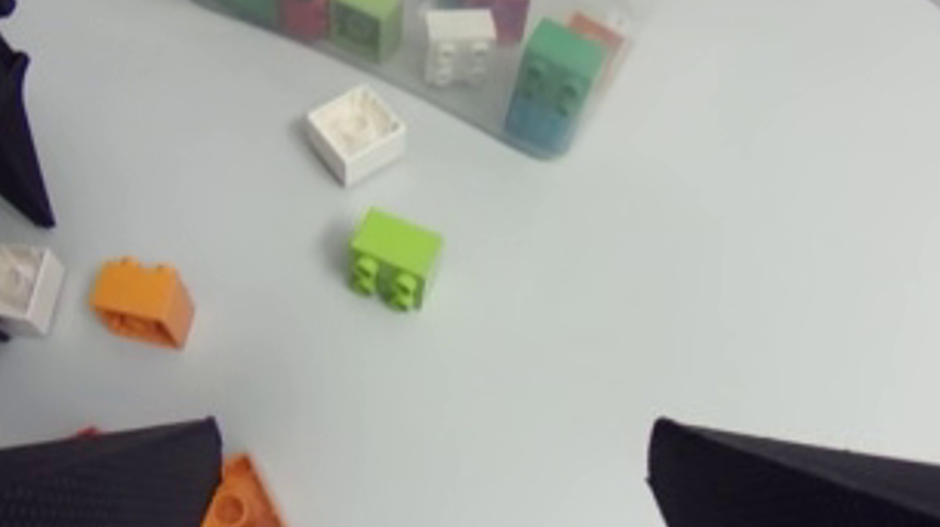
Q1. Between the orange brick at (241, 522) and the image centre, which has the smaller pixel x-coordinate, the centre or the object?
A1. The object.

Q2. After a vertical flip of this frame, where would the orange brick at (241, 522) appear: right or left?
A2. Left.

